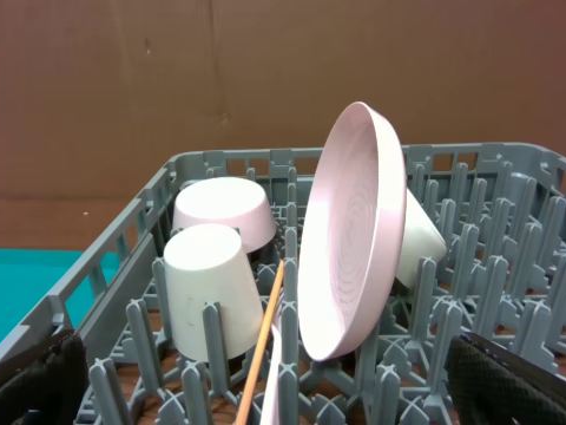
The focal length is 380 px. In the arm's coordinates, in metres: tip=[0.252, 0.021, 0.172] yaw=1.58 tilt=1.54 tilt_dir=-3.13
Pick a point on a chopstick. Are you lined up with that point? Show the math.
Chopstick: pixel (250, 378)
Going straight down, the gripper lands: below the image
Gap right in the image ≈ -0.020 m
Gap up in the image ≈ 0.115 m
Image right, in the arm's axes = (cos(yaw), sin(yaw)) = (cos(1.58), sin(1.58)) = (-0.009, 1.000)
Image up, in the arm's axes = (-sin(yaw), cos(yaw)) = (-1.000, -0.009)
Move = gap right · image right + gap up · image up = -0.020 · (-0.009, 1.000) + 0.115 · (-1.000, -0.009) = (-0.115, -0.021) m
Target = tip + move = (0.252, 0.021) + (-0.115, -0.021) = (0.137, 0.000) m
Length of the move = √((-0.115)² + (-0.021)²) = 0.117 m
Lined up (within 0.02 m)? 0.117 ≥ 0.02, so no
